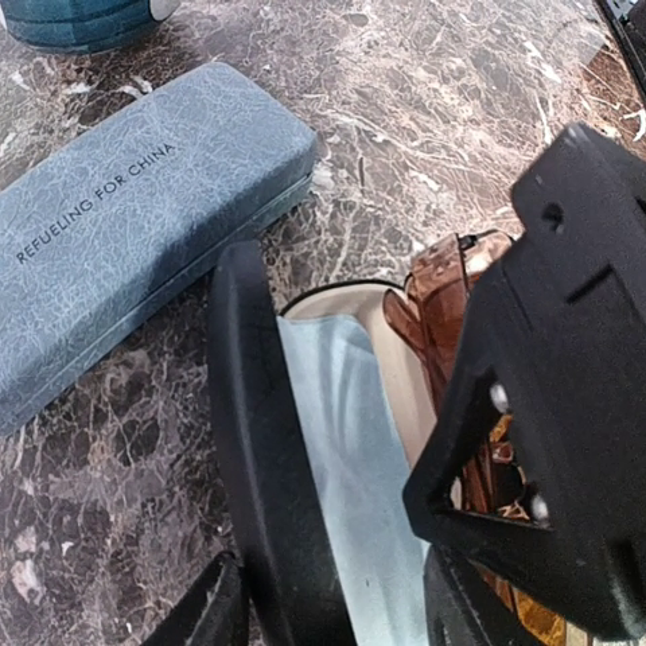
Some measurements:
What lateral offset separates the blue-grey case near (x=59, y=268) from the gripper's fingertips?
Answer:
Left 8.7 cm
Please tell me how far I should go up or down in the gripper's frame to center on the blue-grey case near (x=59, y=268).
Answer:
Up 5.1 cm
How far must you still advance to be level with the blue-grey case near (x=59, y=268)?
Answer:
6.0 cm
